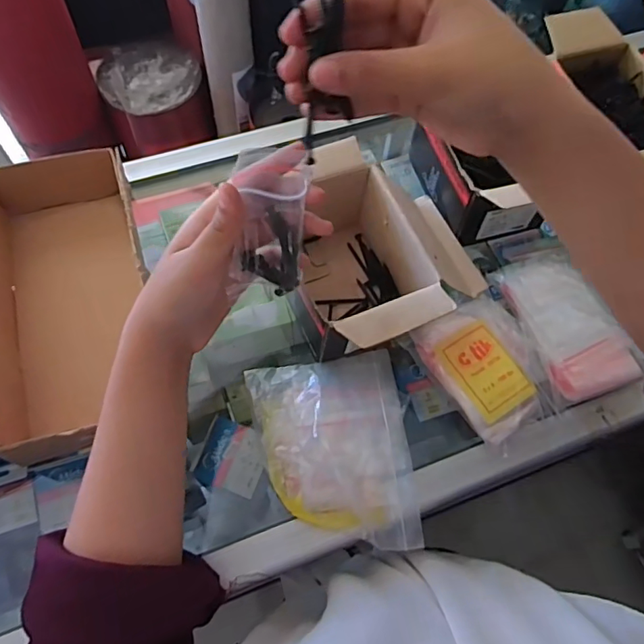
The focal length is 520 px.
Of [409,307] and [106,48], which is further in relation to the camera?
[106,48]

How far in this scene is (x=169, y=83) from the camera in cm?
131.8

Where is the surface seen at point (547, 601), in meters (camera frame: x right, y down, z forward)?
(0.118, 0.147, 0.272)

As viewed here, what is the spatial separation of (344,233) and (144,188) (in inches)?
8.26

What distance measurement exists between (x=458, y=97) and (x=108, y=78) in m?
1.317

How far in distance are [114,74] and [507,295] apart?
124.1 centimetres

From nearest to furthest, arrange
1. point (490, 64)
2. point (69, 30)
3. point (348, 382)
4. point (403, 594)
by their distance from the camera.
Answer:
point (490, 64), point (403, 594), point (348, 382), point (69, 30)

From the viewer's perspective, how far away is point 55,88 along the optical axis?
1214mm

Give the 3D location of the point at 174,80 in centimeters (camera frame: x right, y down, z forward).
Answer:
(-37.4, -61.3, 132.3)

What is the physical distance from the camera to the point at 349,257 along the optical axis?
1.532 feet

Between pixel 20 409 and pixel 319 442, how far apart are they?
225 mm

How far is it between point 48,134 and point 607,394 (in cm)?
136.3

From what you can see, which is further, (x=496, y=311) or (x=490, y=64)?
(x=496, y=311)

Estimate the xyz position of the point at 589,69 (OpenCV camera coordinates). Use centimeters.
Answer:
(25.8, -24.3, 51.0)

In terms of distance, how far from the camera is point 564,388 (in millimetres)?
413

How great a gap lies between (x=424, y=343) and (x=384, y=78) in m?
0.230

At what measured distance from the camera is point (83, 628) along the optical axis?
27.5 centimetres

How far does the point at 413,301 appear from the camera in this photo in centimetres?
35.9

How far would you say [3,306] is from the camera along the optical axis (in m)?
0.413

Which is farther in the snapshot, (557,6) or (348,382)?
(557,6)

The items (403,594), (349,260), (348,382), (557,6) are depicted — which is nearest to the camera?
(403,594)

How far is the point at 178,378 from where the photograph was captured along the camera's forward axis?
1.041 ft

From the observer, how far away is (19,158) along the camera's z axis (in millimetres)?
1383
